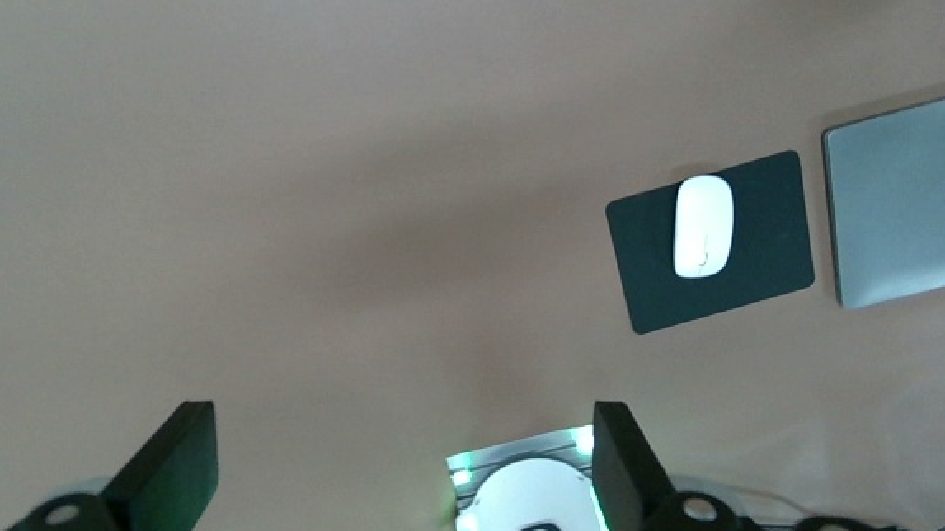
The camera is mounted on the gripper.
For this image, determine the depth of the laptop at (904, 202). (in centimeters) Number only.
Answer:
67.1
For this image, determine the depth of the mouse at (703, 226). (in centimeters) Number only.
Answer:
65.7
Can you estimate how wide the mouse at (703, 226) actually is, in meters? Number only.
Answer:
0.060
